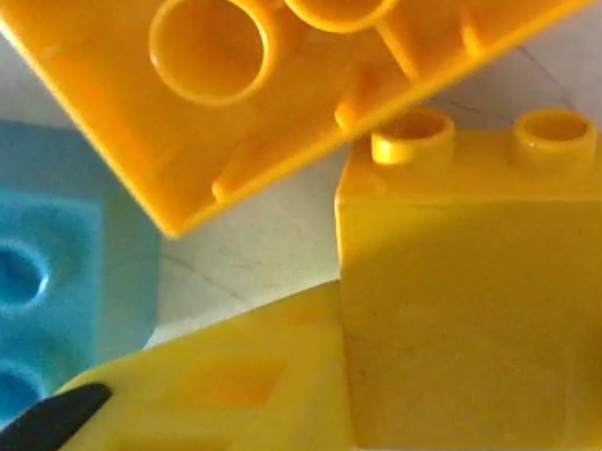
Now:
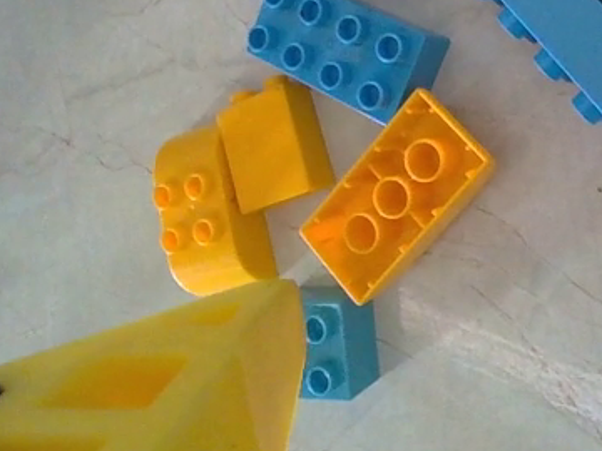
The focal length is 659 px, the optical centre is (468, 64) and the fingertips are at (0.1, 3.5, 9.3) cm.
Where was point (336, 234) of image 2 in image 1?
[121, 27]
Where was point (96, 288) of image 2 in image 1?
out of view
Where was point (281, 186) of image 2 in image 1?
out of view
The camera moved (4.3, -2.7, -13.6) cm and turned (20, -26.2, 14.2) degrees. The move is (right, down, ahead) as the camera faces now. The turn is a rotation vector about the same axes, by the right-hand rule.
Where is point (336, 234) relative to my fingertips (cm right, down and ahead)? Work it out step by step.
Match in image 1: (121, 27)
Lens distortion: small
Corrected for the turn = (121, 27) rotated by (-20, 26.2, -14.2) degrees = (470, 301)
Parallax in x = 470 - 336 = 134 px
Pixels from centre = 470 - 468 = 2 px
Depth = (focal length · move right - pixels from centre · move ahead) / parallax = (659 · 4.3 - 2 · (-13.6)) / 134 = (2833.7 - (-27.2)) / 134 = 2860.9 / 134 = 21.4 cm
Right of the camera = (x - centre x) · depth / focal length = (336 - 468) · 21.4 / 659 = -4.3 cm
Down from the camera = (y - centre y) · depth / focal length = (234 - 64) · 21.4 / 659 = 5.5 cm
From the fingertips = (right, down, depth) - fingertips = (-4.3, 5.5, 21.4) - (0.1, 3.5, 9.3) = (-4.4, 2.0, 12.1) cm
Between the fingers? no
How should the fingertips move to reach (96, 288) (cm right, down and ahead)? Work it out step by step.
Match in image 1: out of view, so can't triangulate
Depth ≈ 27.6 cm
Right of the camera ≈ -15.8 cm
Down from the camera ≈ 9.5 cm
From the fingertips = (right, down, depth) - fingertips = (-15.8, 9.5, 27.6) - (0.1, 3.5, 9.3) = (-15.9, 6.0, 18.3) cm
Between the fingers? no
